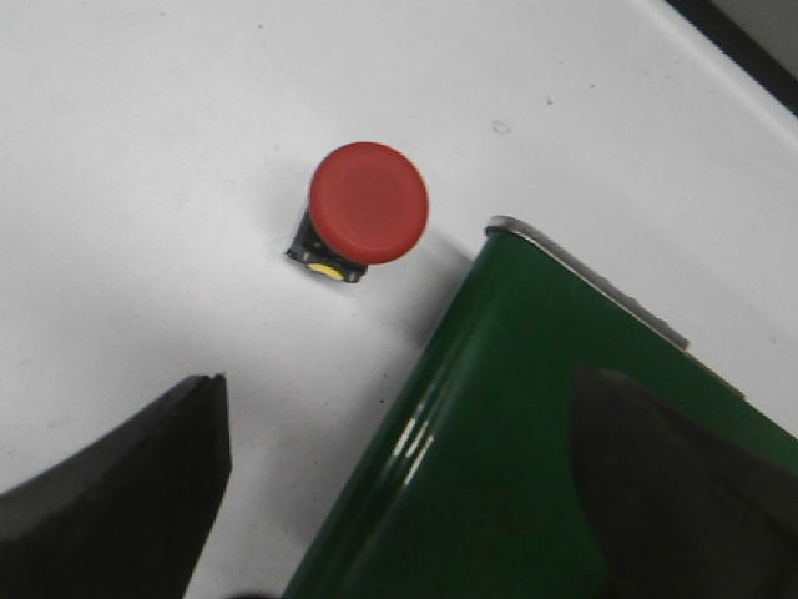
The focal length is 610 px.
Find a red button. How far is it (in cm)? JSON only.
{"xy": [369, 205], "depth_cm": 19.0}
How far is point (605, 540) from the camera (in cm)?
9.8
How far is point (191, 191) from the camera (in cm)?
24.6
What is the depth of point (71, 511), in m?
0.07
